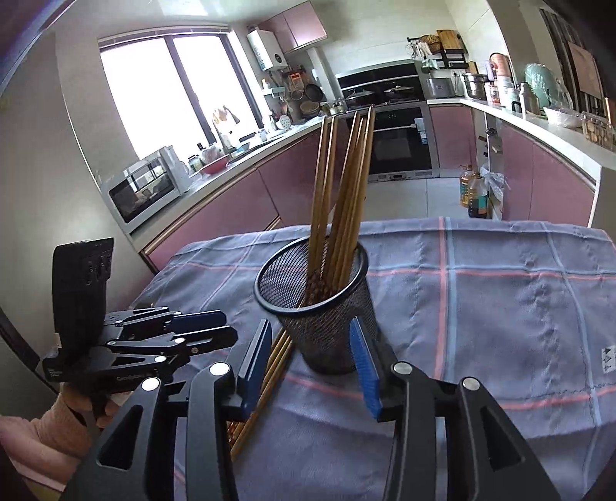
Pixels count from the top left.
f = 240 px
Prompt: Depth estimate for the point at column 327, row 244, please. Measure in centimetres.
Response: I'd say 19.7 cm.

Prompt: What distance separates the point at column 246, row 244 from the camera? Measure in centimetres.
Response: About 46.5 cm.

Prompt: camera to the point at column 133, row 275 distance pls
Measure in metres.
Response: Depth: 0.564 m.

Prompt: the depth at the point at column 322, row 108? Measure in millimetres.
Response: Depth: 2252 mm.

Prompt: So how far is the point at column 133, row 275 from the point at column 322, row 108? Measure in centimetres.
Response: About 257.4 cm, straight-line.

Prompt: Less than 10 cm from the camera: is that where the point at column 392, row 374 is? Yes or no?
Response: Yes.

